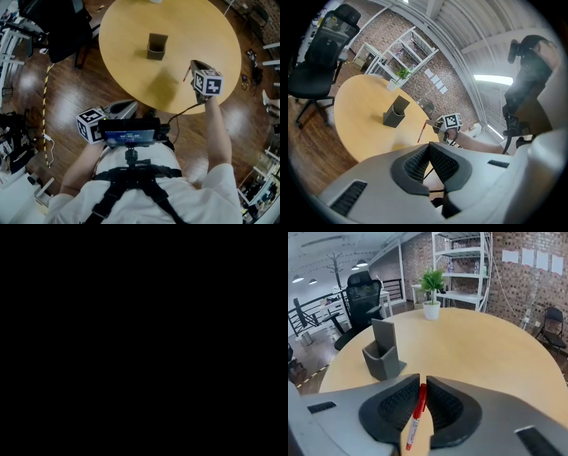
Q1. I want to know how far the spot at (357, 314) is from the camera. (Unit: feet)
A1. 3.3 feet.

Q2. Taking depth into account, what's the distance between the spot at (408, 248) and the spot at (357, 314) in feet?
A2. 9.9 feet.

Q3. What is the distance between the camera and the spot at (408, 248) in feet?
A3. 7.3 feet.

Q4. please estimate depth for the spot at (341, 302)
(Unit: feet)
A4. 4.9 feet.

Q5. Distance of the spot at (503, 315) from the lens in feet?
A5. 5.2 feet.

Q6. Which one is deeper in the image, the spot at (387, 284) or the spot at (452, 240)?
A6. The spot at (387, 284).

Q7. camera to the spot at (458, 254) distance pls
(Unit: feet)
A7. 4.1 feet.

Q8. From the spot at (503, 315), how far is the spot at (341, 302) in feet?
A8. 10.9 feet.

